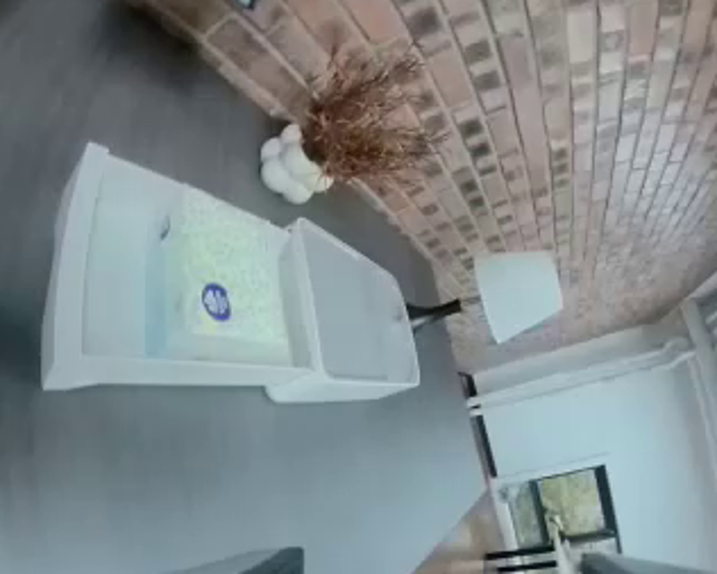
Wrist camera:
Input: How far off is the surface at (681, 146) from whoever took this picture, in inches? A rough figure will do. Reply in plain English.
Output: From the lens, the surface at (681, 146) is about 28 inches away.
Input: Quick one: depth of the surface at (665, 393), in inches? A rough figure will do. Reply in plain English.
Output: The z-distance from the camera to the surface at (665, 393) is 94 inches.
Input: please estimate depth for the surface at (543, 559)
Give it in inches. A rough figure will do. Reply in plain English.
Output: The surface at (543, 559) sits 89 inches from the camera.
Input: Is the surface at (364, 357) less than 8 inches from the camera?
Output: No
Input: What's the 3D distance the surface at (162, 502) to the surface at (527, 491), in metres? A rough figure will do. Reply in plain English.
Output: The vector from the surface at (162, 502) to the surface at (527, 491) has a length of 3.76 metres.
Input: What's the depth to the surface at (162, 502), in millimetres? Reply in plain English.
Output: The range from the camera to the surface at (162, 502) is 228 millimetres.
